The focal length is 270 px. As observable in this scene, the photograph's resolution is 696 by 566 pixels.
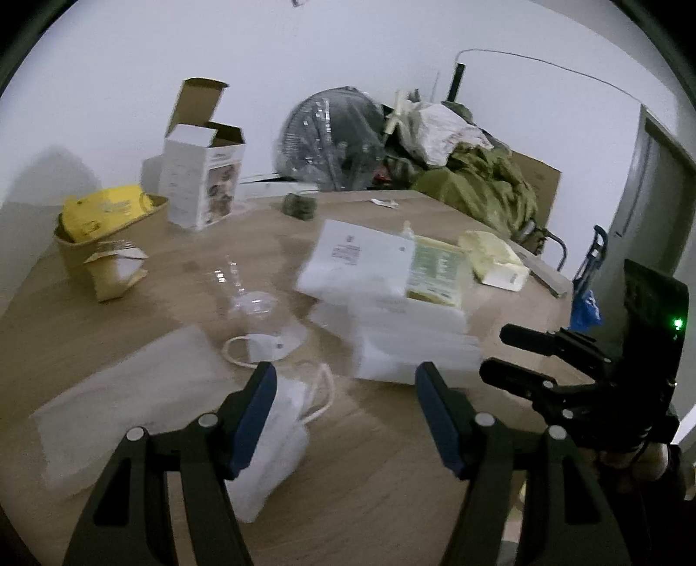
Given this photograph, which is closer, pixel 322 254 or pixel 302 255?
pixel 322 254

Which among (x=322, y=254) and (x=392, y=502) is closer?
(x=392, y=502)

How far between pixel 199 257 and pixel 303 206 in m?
0.211

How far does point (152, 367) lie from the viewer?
130 mm

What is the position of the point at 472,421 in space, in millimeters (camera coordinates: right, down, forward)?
(42, 41, 73)

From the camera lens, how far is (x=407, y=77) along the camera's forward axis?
107.0 centimetres

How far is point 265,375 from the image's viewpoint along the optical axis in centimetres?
10.7

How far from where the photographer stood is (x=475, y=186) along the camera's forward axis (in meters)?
0.775

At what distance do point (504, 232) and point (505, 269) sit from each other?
1.590 ft

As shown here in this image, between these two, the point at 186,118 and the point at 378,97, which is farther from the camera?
the point at 378,97

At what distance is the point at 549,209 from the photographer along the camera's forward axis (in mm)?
1439

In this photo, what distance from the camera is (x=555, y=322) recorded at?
1.135 ft

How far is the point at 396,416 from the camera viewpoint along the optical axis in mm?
181

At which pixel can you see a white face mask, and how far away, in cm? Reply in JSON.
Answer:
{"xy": [279, 440], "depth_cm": 13.2}

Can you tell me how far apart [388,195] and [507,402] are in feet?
2.055

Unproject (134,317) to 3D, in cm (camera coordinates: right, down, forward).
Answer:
(-19.3, 1.9, 19.1)

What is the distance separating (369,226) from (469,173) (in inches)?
24.53

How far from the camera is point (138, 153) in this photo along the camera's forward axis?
1.275ft
